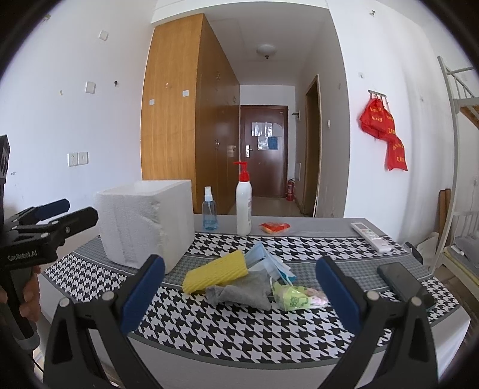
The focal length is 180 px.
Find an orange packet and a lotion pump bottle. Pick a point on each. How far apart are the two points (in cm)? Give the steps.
Orange packet: pixel (274, 227), depth ≈ 50.6 cm
Lotion pump bottle: pixel (244, 206), depth ≈ 47.9 cm
Gap across the image ≈ 10.3 cm
Depth gap = 50.6 - 47.9 = 2.7 cm
Total distance = √(gap across the image² + depth gap²) = √(10.3² + 2.7²) = 10.6 cm
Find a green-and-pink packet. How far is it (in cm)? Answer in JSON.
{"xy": [295, 297], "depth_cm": 22.3}
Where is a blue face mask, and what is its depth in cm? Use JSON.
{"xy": [266, 261], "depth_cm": 33.5}
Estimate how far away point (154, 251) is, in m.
0.30
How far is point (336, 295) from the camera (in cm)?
7.4
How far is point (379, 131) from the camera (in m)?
1.04
